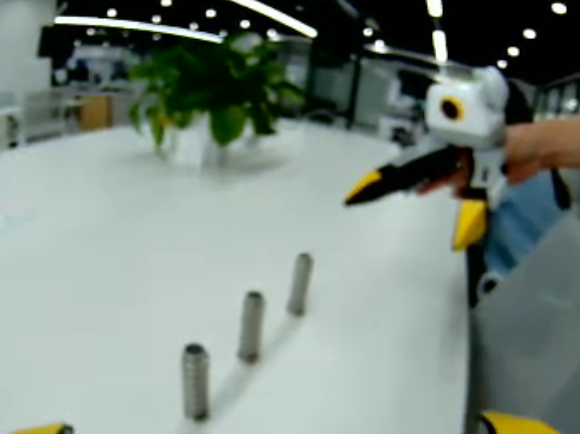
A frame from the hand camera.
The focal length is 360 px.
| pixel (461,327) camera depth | 12.9 inches |
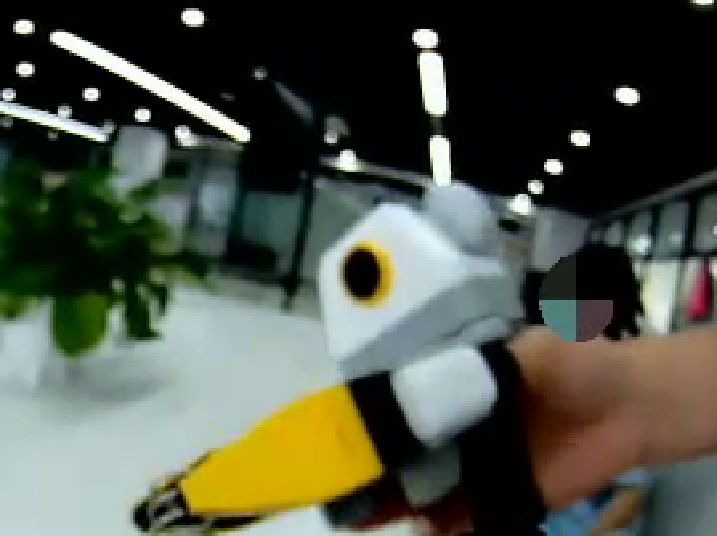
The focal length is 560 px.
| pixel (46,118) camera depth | 206.4 inches |
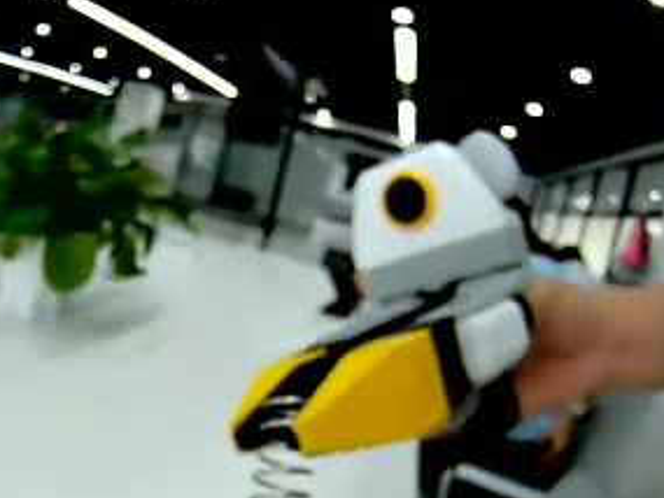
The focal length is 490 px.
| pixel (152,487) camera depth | 13.8 inches |
